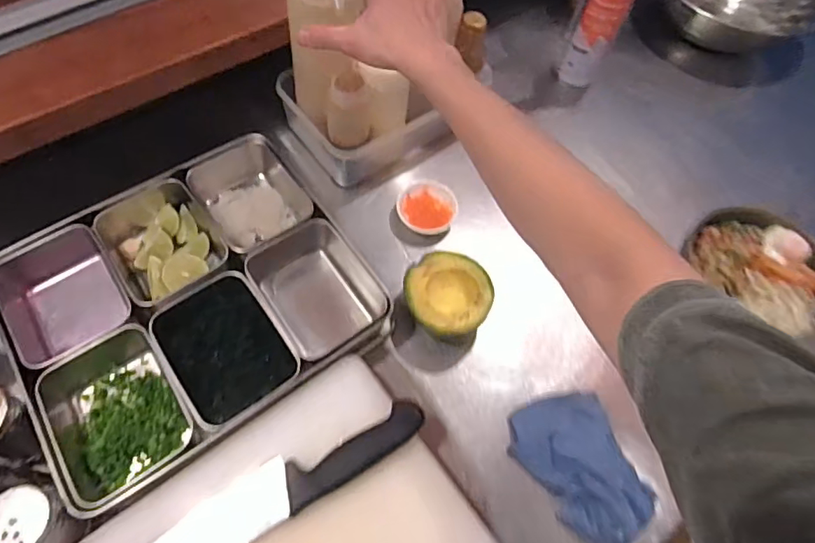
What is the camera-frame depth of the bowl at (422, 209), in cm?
66.4
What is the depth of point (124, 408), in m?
0.475
